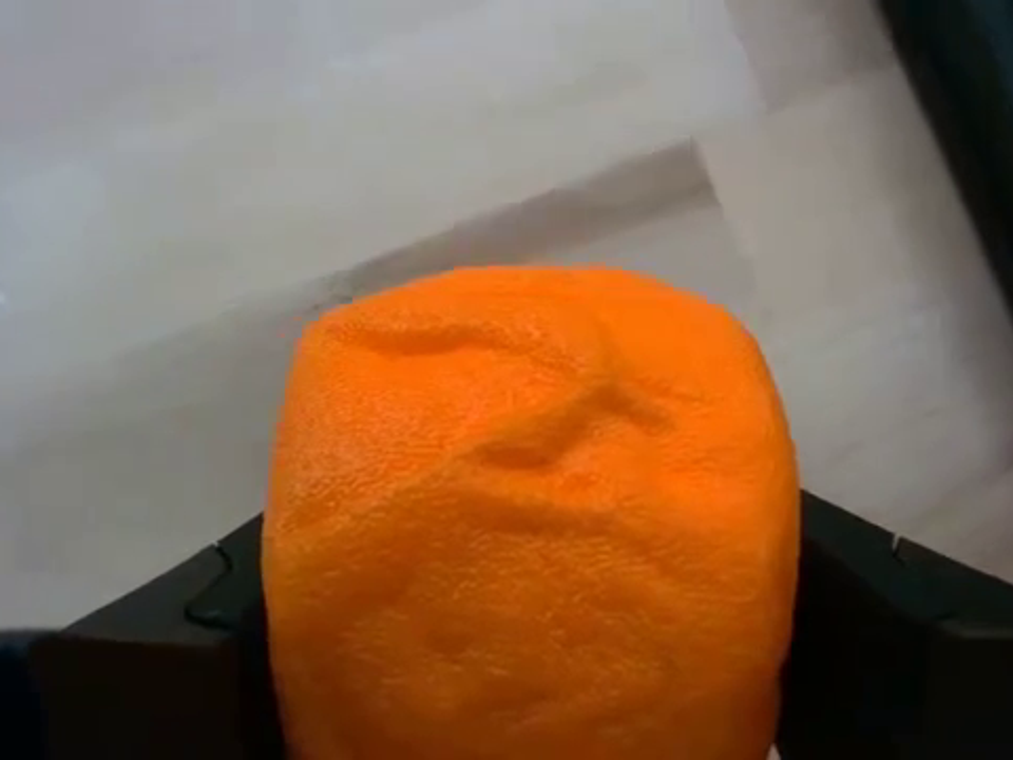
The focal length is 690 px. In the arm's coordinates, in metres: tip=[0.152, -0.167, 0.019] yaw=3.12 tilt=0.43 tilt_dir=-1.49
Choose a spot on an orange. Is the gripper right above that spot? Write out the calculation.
Orange: at (530, 518)
Where the gripper would land: (550, 492)
Error right in the image ≈ -0.004 m
Error up in the image ≈ 0.001 m
Image right, in the arm's axes = (cos(yaw), sin(yaw)) = (cos(3.12), sin(3.12)) = (-1.000, 0.022)
Image up, in the arm's axes = (-sin(yaw), cos(yaw)) = (-0.022, -1.000)
Move = error right × image right + error up × image up = -0.004 × (-1.000, 0.022) + 0.001 × (-0.022, -1.000) = (0.004, -0.001) m
New position = tip + move = (0.152, -0.167) + (0.004, -0.001) = (0.156, -0.168) m
Length of the move = √(0.004² + (-0.001)²) = 0.004 m
Lined up (within 0.02 m)? 0.004 < 0.02, so yes
